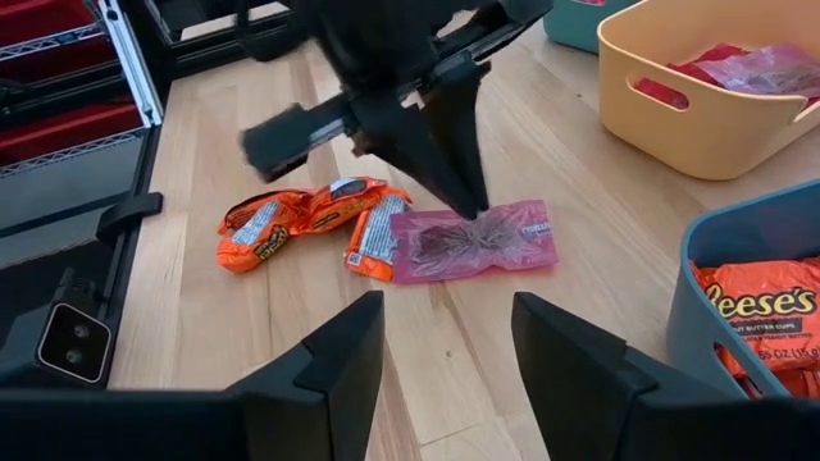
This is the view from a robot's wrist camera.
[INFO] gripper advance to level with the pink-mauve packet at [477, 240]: 7.0 inches
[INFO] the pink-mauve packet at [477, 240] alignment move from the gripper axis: 1.4 inches to the right and 2.1 inches down
